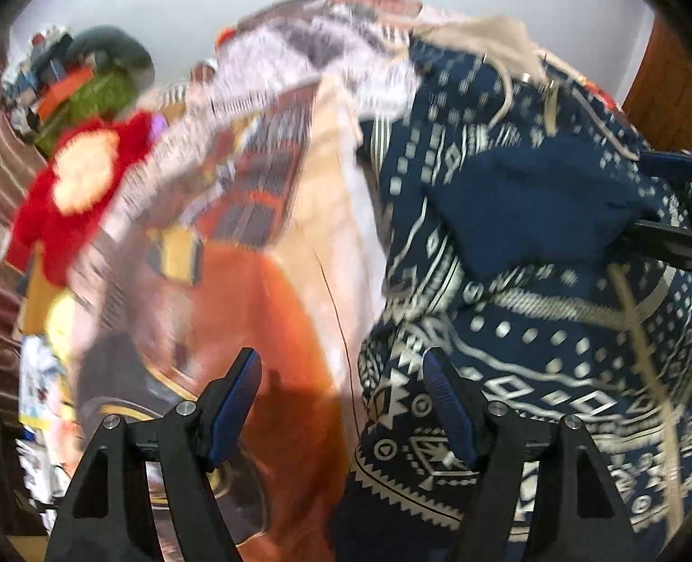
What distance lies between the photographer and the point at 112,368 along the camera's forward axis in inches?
4.53

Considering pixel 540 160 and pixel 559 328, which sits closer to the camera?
pixel 559 328

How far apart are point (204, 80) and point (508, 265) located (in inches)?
32.54

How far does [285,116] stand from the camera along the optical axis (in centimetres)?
23.9

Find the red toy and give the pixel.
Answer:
(82, 192)

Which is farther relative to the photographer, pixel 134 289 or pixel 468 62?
pixel 468 62

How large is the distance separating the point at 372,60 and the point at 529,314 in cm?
39.4

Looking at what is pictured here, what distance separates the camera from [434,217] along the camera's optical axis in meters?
0.19

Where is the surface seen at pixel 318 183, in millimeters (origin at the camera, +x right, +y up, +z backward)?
(-23, 82, -227)

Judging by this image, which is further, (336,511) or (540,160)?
(540,160)

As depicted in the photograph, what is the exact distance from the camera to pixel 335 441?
6.28 inches

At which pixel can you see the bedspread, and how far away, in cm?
(267, 306), 16.9 cm

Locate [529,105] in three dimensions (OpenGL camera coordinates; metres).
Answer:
(0.186, 0.177, -0.196)

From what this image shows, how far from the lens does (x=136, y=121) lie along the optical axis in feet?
0.94

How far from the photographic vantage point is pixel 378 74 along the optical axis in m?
0.23

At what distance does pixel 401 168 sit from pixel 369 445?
187mm

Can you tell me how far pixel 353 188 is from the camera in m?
0.23

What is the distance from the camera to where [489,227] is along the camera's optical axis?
0.17 m

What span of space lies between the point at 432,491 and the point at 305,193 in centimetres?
23.0
